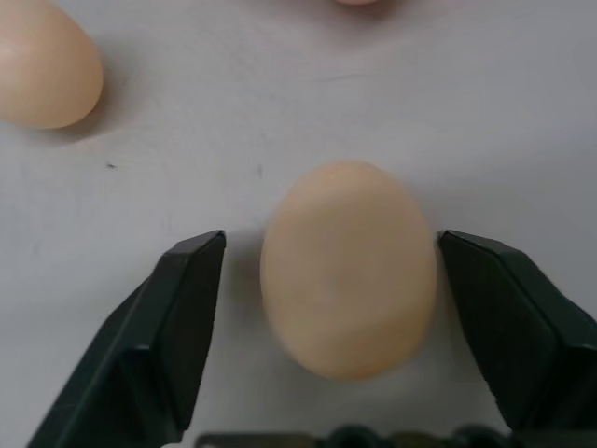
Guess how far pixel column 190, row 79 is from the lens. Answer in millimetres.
about 123 millimetres

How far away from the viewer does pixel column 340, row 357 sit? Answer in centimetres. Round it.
about 8 centimetres

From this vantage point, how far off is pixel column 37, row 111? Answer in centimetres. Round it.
about 10 centimetres

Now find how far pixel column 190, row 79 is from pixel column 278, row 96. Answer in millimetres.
about 31 millimetres

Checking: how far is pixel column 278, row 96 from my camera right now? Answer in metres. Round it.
about 0.12 metres

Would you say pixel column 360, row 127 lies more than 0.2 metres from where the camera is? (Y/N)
N

